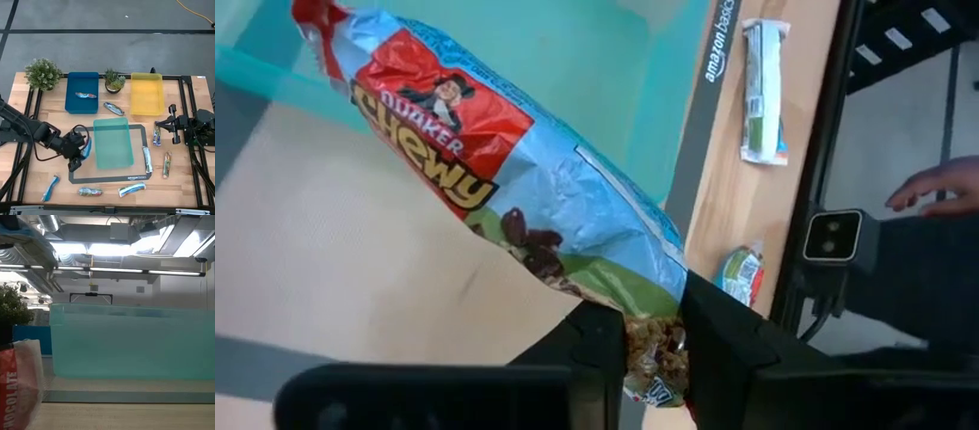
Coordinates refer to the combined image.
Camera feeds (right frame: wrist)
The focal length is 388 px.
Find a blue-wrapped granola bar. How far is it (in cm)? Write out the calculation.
Location: (514, 179)
Opposite edges: (465, 224), (567, 125)
Apparent size = sqrt((567 - 465)^2 + (224 - 125)^2) = 142 px
Actual size: about 3.4 cm
Depth = focal length * actual size / apparent size = 388 * 3.4 / 142 = 9.3 cm
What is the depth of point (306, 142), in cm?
21.5
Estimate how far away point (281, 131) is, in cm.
21.1
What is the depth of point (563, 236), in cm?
8.5
